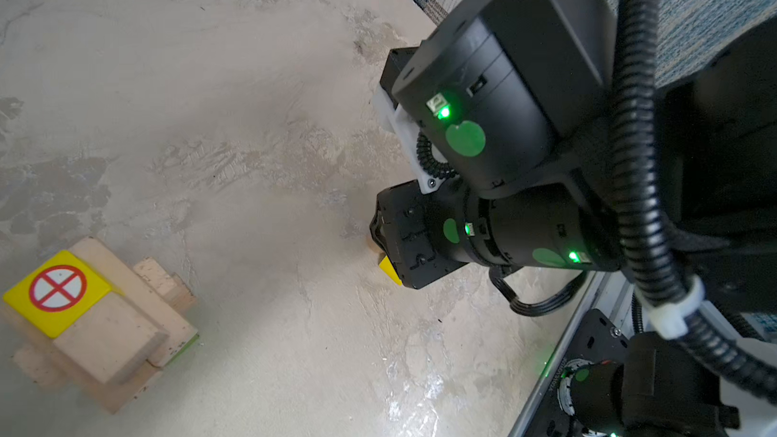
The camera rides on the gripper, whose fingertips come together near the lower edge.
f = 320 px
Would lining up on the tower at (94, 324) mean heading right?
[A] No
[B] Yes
[A] No
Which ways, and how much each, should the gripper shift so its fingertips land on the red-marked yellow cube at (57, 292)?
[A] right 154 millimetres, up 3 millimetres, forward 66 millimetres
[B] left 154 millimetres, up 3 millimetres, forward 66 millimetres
[B] left 154 millimetres, up 3 millimetres, forward 66 millimetres
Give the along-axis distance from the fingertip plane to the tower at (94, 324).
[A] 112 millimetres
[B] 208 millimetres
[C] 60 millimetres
[C] 60 millimetres
